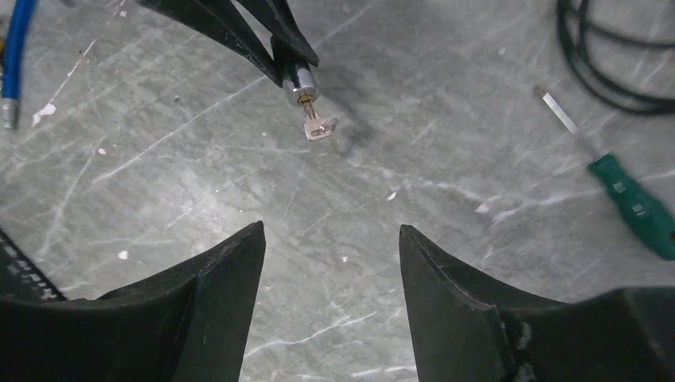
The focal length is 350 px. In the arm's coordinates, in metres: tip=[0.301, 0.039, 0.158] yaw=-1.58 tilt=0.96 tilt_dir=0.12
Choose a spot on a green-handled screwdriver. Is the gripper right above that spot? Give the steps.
Green-handled screwdriver: pixel (645, 214)
Going straight down, the gripper lands at: (368, 224)
Gap right in the picture ≈ 0.203 m
Gap up in the picture ≈ 0.009 m
Picture right, in the arm's axes = (cos(yaw), sin(yaw)) = (cos(-1.58), sin(-1.58)) = (-0.009, -1.000)
Picture up, in the arm's axes = (-sin(yaw), cos(yaw)) = (1.000, -0.009)
Move = gap right × picture right + gap up × picture up = 0.203 × (-0.009, -1.000) + 0.009 × (1.000, -0.009) = (0.007, -0.203) m
New position = tip + move = (0.301, 0.039) + (0.007, -0.203) = (0.308, -0.164) m
Distance to move = √(0.007² + (-0.203)²) = 0.203 m
Lined up (within 0.02 m)? 0.203 ≥ 0.02, so no
